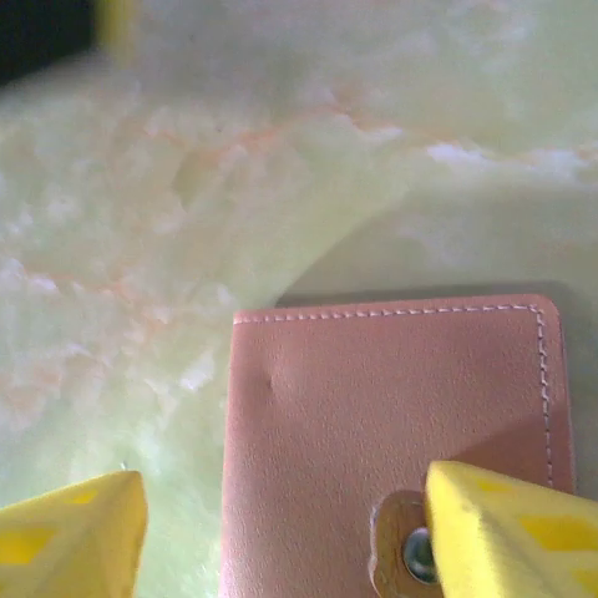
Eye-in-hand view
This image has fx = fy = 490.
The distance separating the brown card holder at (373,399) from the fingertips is 1 inch.
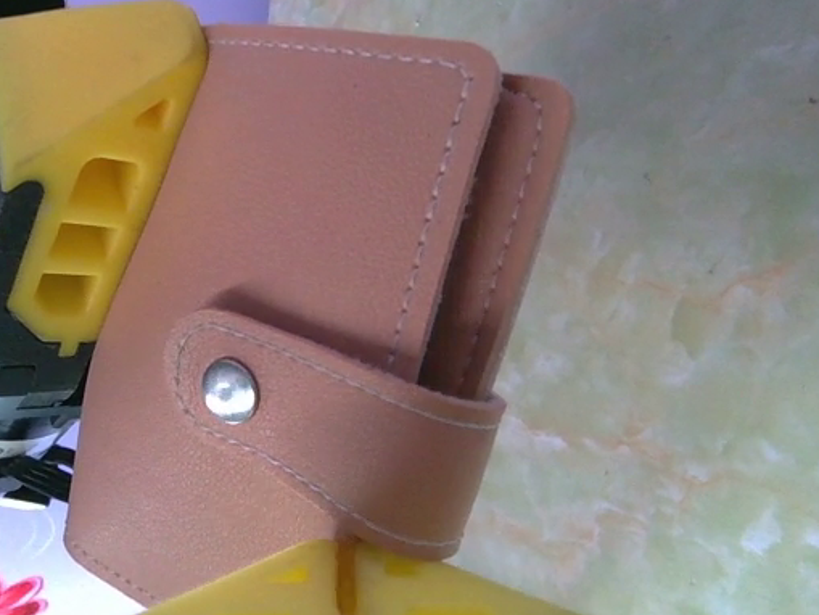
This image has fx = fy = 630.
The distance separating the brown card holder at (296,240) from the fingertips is 2 inches.
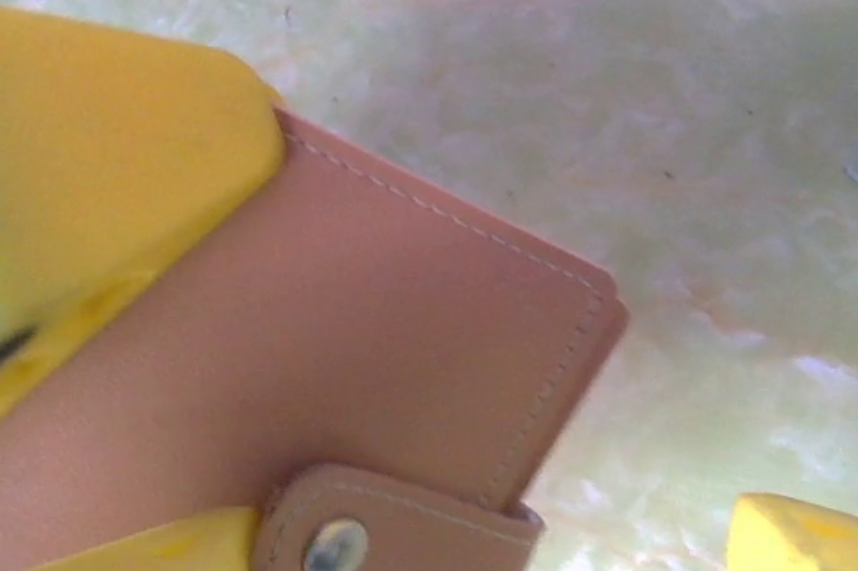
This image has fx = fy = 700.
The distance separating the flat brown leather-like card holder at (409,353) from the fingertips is 1 inch.
